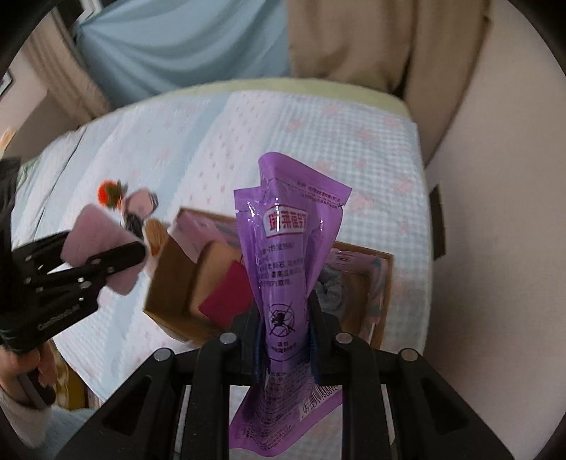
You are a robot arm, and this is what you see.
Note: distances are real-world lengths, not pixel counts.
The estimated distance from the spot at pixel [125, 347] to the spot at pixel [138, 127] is 68.4 cm.
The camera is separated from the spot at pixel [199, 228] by 32.0 cm.
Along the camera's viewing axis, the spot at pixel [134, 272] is 13.2 cm out.
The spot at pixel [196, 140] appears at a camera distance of 47.3 cm.
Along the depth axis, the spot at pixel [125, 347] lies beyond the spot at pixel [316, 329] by 21.9 cm.
